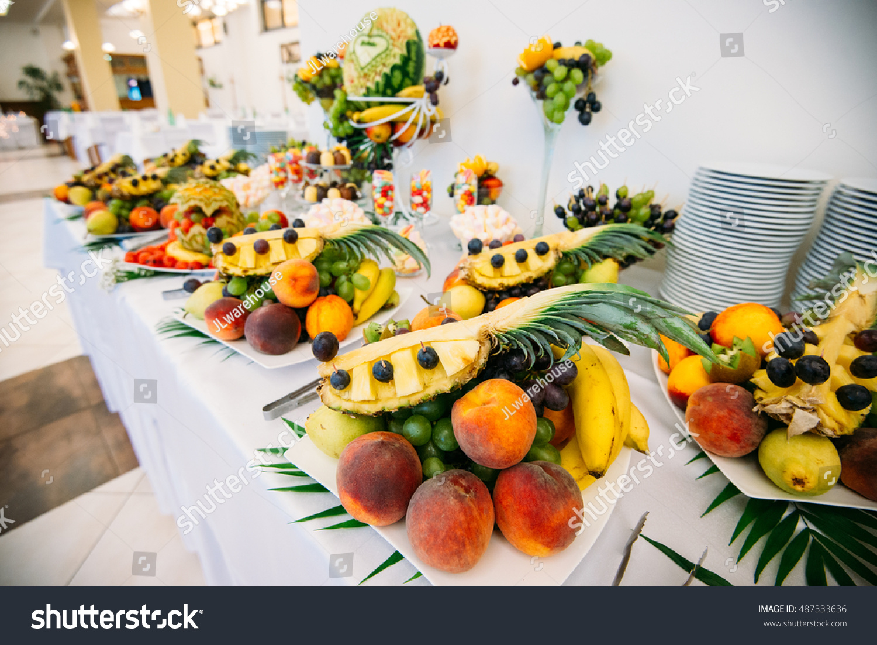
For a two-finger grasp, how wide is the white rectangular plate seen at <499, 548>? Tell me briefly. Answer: Best guess: 250 millimeters.
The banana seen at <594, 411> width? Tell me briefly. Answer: Looks like 41 millimeters.
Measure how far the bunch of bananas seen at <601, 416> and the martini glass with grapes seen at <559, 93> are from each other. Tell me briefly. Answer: Looks like 655 millimeters.
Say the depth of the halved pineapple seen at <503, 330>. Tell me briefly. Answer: Estimated at 446 millimeters.
